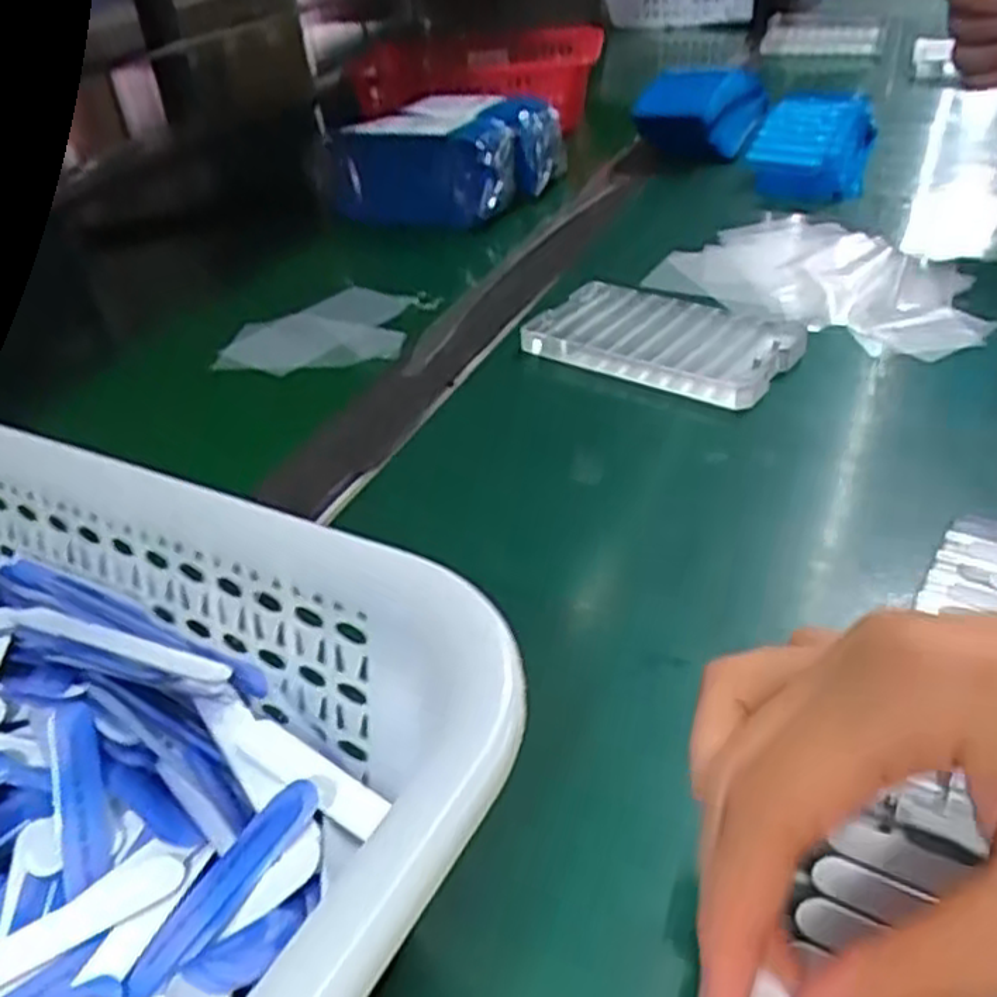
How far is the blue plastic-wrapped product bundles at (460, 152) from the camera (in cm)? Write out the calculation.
Edges: (323, 157), (566, 157)
Physical span ~ 17.7 cm
Apparent span = 566 - 323 = 243 px
Focal length ~ 930 px
Depth = focal length * physical span / apparent span = 930 * 17.7 / 243 = 67.7 cm
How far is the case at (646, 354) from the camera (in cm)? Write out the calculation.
Edges: (540, 314), (784, 372)
Physical span ~ 12.3 cm
Apparent span = sqrt((784 - 540)**2 + (372 - 314)**2) = 251 px
Depth = focal length * physical span / apparent span = 930 * 12.3 / 251 = 45.6 cm
